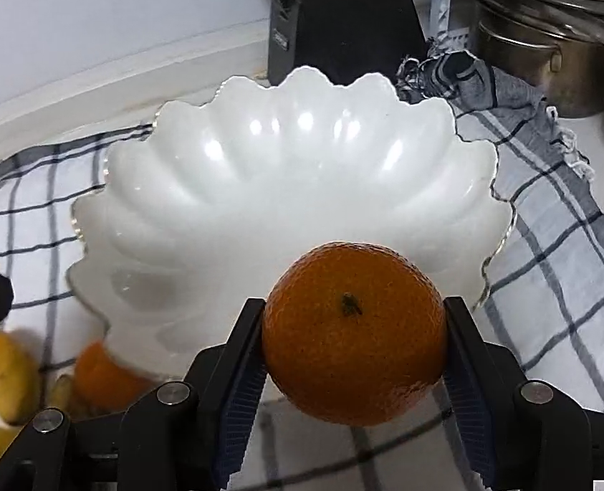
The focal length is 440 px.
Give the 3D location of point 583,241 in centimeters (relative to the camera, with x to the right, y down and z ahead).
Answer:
(20.9, 0.2, 28.3)

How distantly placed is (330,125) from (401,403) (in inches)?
11.75

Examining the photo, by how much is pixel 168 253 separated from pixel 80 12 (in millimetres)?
305

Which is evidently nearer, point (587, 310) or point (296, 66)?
point (587, 310)

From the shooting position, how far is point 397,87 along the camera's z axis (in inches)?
17.39

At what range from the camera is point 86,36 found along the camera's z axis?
0.419 m

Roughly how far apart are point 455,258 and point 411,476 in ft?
0.449

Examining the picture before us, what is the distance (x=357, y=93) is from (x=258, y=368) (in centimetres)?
29.8

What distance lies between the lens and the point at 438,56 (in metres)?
0.427

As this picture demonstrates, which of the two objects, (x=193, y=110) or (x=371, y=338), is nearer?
(x=371, y=338)

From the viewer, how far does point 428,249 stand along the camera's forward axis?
29.6cm

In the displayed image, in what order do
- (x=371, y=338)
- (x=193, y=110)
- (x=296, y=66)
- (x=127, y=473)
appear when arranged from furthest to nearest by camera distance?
(x=296, y=66) → (x=193, y=110) → (x=371, y=338) → (x=127, y=473)

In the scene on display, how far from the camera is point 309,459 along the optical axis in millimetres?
229

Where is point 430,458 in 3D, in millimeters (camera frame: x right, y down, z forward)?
(67, 121, 220)

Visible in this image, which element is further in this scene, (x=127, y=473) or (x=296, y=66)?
(x=296, y=66)

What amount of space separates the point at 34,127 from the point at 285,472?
0.471 meters

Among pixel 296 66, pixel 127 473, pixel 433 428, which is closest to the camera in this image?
pixel 127 473

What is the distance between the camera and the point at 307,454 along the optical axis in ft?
0.758

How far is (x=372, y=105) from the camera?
34.7 centimetres

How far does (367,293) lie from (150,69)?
46.3cm

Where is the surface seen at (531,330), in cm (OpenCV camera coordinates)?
(14.7, 6.0, 25.8)

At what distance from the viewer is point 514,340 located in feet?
0.844

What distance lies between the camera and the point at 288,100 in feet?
1.200
